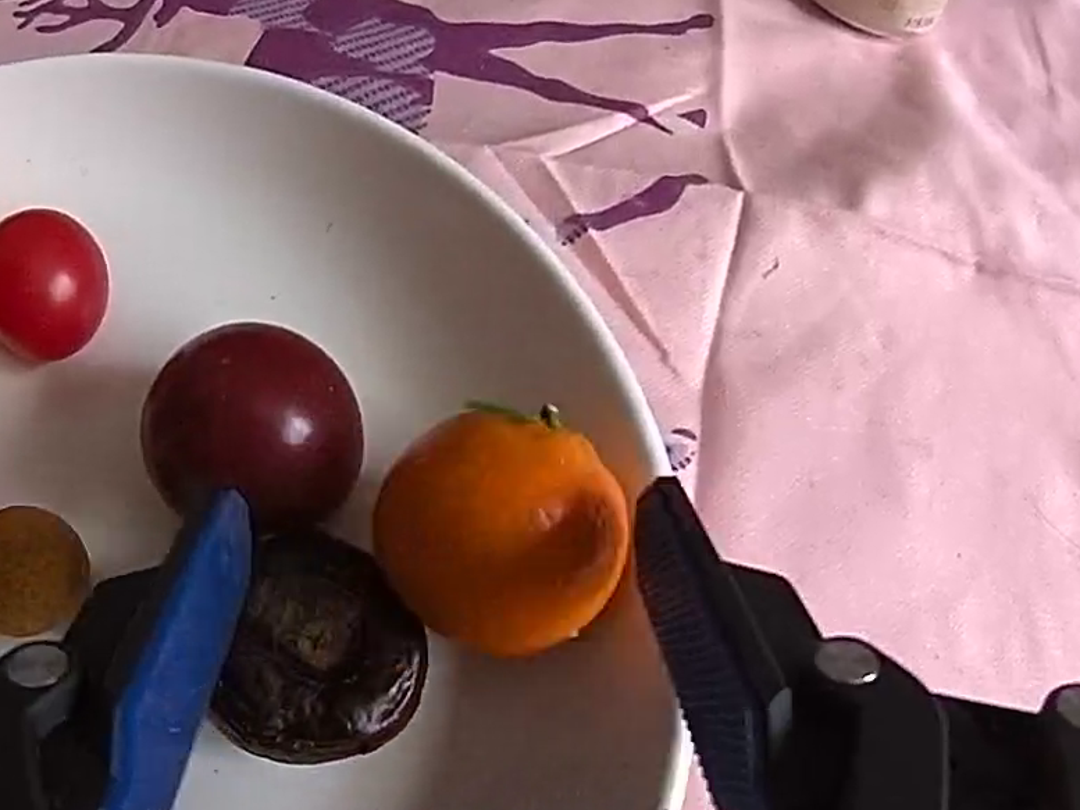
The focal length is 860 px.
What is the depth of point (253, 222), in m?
0.195
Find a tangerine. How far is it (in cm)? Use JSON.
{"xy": [501, 518], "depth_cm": 12.4}
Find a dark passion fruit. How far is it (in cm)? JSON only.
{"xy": [323, 675], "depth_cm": 12.4}
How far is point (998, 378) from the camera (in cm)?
18.5
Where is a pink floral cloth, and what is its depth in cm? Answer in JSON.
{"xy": [956, 324], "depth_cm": 19.4}
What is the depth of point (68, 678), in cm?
7.3
